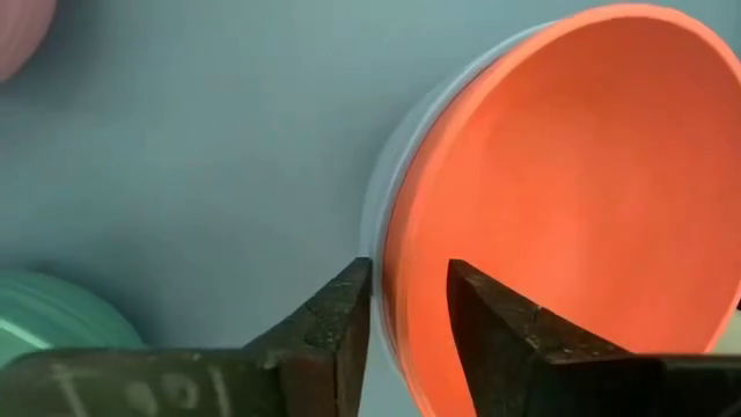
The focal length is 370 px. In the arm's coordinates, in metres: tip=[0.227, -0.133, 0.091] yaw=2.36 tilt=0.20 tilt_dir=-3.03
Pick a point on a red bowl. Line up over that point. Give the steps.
Red bowl: pixel (579, 198)
Spot straight below the gripper: (371, 207)
Error right in the image ≈ 0.100 m
Error up in the image ≈ 0.009 m
Image right, in the arm's axes = (cos(yaw), sin(yaw)) = (cos(2.36), sin(2.36)) = (-0.710, 0.704)
Image up, in the arm's axes = (-sin(yaw), cos(yaw)) = (-0.704, -0.710)
Move = error right · image right + error up · image up = 0.100 · (-0.710, 0.704) + 0.009 · (-0.704, -0.710) = (-0.077, 0.064) m
New position = tip + move = (0.227, -0.133) + (-0.077, 0.064) = (0.150, -0.069) m
Distance to move = √((-0.077)² + 0.064²) = 0.100 m
Lined up already (within 0.02 m)? 0.100 ≥ 0.02, so no
